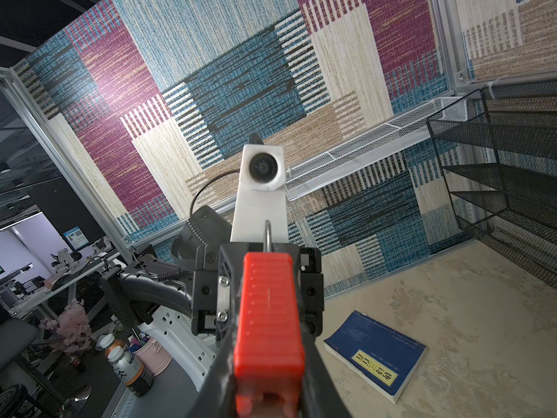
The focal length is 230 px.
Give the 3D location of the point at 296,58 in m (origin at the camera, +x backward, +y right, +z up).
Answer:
(-0.584, 0.043, 0.351)

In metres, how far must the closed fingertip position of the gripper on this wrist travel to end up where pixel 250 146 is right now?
0.123

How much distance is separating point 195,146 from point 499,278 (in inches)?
31.98

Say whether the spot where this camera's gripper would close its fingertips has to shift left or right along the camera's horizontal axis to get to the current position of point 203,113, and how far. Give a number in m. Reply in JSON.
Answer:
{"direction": "left", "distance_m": 0.196}

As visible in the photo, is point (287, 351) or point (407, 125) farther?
point (407, 125)

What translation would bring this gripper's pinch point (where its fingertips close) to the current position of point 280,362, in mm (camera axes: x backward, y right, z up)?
(27, 6, 8)

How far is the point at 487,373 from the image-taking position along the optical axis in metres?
0.441

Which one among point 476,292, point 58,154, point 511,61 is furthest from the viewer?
point 58,154

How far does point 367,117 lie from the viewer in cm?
64.0

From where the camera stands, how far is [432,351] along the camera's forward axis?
0.508 metres

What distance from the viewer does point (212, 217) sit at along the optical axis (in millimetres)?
268

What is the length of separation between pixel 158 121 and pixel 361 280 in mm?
773

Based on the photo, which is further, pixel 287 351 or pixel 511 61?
pixel 511 61

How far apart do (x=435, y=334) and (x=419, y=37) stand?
64.9 centimetres

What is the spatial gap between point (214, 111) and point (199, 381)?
579 millimetres

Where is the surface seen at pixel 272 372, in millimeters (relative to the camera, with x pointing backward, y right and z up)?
(-67, -2, -43)

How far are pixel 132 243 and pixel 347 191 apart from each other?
0.679 metres

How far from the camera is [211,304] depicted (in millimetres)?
181

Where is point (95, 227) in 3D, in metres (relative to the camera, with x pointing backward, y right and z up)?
(-0.795, -0.643, -0.060)

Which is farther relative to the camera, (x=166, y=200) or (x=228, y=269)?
(x=166, y=200)

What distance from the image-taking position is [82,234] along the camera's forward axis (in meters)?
0.782

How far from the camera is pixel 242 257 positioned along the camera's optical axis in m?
0.160

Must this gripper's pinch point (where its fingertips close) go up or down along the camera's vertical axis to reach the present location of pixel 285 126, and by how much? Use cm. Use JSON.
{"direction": "up", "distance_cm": 25.9}

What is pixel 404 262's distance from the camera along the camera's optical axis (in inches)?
31.05

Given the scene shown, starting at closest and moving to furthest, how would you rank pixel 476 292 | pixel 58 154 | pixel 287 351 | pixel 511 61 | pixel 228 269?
1. pixel 287 351
2. pixel 228 269
3. pixel 511 61
4. pixel 476 292
5. pixel 58 154

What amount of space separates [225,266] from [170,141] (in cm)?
58.6

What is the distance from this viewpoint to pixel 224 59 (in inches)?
22.73
